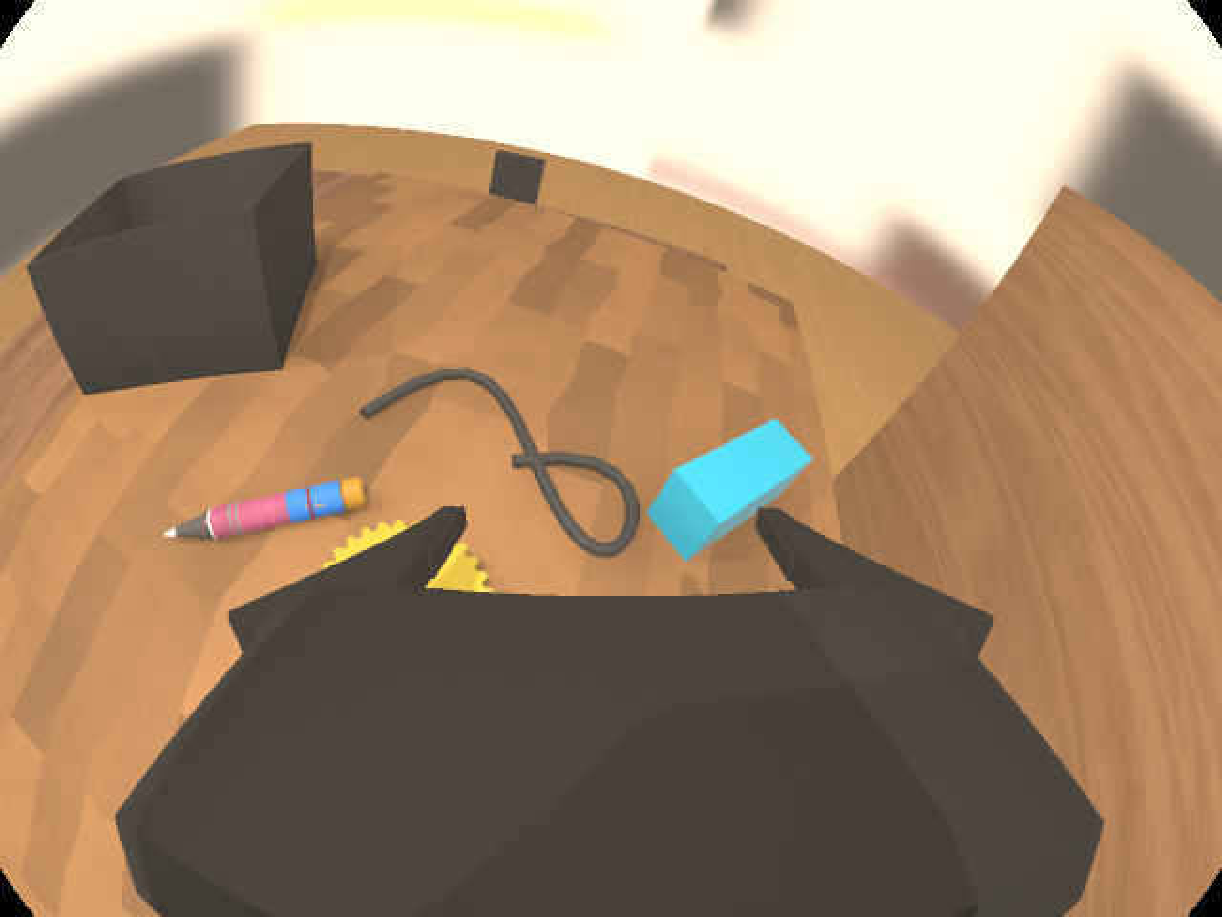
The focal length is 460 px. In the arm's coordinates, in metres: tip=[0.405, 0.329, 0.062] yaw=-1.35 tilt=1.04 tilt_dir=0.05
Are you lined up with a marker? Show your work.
Marker: at (275, 511)
Spot straight below the gripper: (560, 610)
Gap right in the picture ≈ -0.107 m
Gap up in the picture ≈ 0.012 m
Picture right, in the arm's axes = (cos(yaw), sin(yaw)) = (cos(-1.35), sin(-1.35)) = (0.219, -0.976)
Picture up, in the arm's axes = (-sin(yaw), cos(yaw)) = (0.976, 0.219)
Move = gap right * picture right + gap up * picture up = -0.107 * (0.219, -0.976) + 0.012 * (0.976, 0.219) = (-0.012, 0.107) m
New position = tip + move = (0.405, 0.329) + (-0.012, 0.107) = (0.393, 0.436) m
Length of the move = sqrt((-0.012)^2 + 0.107^2) = 0.108 m
Lined up (within 0.02 m)? 0.108 >= 0.02, so no
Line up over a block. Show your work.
Block: at (726, 488)
Spot straight below the gripper: (560, 610)
Gap right in the picture ≈ 0.056 m
Gap up in the picture ≈ 0.043 m
Picture right, in the arm's axes = (cos(yaw), sin(yaw)) = (cos(-1.35), sin(-1.35)) = (0.219, -0.976)
Picture up, in the arm's axes = (-sin(yaw), cos(yaw)) = (0.976, 0.219)
Move = gap right * picture right + gap up * picture up = 0.056 * (0.219, -0.976) + 0.043 * (0.976, 0.219) = (0.054, -0.045) m
New position = tip + move = (0.405, 0.329) + (0.054, -0.045) = (0.459, 0.284) m
Length of the move = sqrt(0.054^2 + (-0.045)^2) = 0.070 m
Lined up before the move (within 0.02 m)? 0.070 >= 0.02, so no
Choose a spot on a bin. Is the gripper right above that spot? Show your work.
Bin: at (184, 270)
Spot straight below the gripper: (560, 610)
Gap right in the picture ≈ -0.184 m
Gap up in the picture ≈ 0.079 m
Picture right, in the arm's axes = (cos(yaw), sin(yaw)) = (cos(-1.35), sin(-1.35)) = (0.219, -0.976)
Picture up, in the arm's axes = (-sin(yaw), cos(yaw)) = (0.976, 0.219)
Move = gap right * picture right + gap up * picture up = -0.184 * (0.219, -0.976) + 0.079 * (0.976, 0.219) = (0.037, 0.197) m
New position = tip + move = (0.405, 0.329) + (0.037, 0.197) = (0.442, 0.526) m
Length of the move = sqrt(0.037^2 + 0.197^2) = 0.200 m
Lined up (within 0.02 m)? 0.200 >= 0.02, so no
